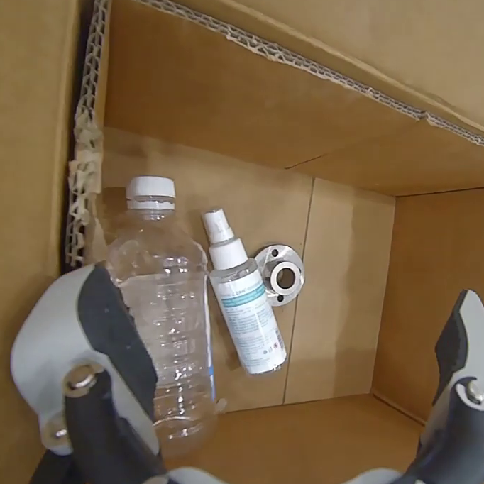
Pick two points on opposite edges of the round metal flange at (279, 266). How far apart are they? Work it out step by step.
True span ≈ 5.1 cm
Endpoints: (272, 244), (292, 300)
Span in the image = √((292 - 272)² + (300 - 244)²) = 59 px
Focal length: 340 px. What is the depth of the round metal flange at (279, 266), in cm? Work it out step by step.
Distance = focal length · true span / span in the image = 340 · 5.1 / 59 = 29.4 cm
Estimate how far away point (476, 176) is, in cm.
26.0
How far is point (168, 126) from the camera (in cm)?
22.0
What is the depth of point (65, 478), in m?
0.077
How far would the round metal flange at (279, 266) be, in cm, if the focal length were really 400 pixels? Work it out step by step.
Distance = focal length · true span / span in the image = 400 · 5.1 / 59 = 34.6 cm
